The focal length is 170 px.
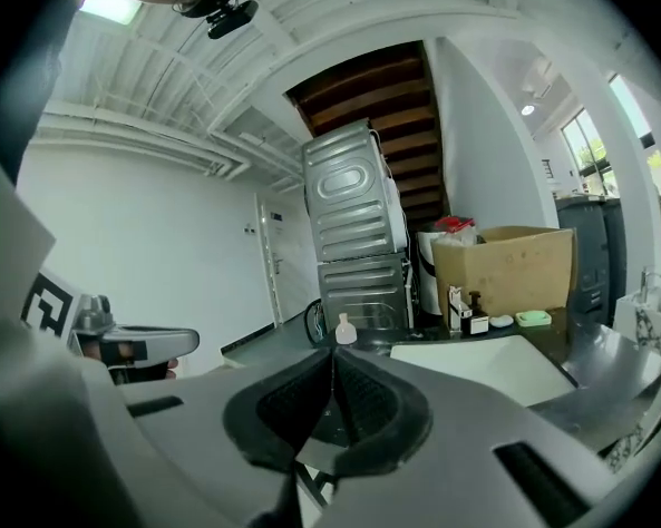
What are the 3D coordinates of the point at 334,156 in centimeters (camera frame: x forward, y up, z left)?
(92.8, 65.8, -2.5)

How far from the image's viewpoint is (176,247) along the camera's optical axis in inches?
55.40

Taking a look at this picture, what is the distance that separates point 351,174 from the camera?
2.947 ft

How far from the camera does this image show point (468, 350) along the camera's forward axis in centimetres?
37.6

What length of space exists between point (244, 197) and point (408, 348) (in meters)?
2.65

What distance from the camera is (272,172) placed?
2541 millimetres

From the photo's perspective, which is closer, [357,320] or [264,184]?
[357,320]

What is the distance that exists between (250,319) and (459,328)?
2286 mm

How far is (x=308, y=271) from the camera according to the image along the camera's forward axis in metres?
3.33

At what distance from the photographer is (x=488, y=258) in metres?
0.44

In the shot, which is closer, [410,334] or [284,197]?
[410,334]

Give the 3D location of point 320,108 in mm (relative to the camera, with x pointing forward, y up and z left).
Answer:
(1338, 1563, 108)

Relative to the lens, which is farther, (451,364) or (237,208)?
(237,208)

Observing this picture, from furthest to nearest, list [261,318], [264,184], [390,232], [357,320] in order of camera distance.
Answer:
[264,184] > [261,318] > [357,320] > [390,232]

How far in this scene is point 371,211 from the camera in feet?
2.87

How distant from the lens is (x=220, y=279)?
5.968ft

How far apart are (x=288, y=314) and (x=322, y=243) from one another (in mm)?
2045

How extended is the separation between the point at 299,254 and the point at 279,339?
1.64m

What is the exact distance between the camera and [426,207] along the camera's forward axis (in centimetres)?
222.7

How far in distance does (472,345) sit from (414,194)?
2.20m

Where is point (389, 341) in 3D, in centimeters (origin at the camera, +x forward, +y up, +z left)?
(54.0, -27.2, -20.6)

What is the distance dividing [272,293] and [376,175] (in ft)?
7.24

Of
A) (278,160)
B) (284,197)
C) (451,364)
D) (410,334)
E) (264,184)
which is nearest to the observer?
(451,364)
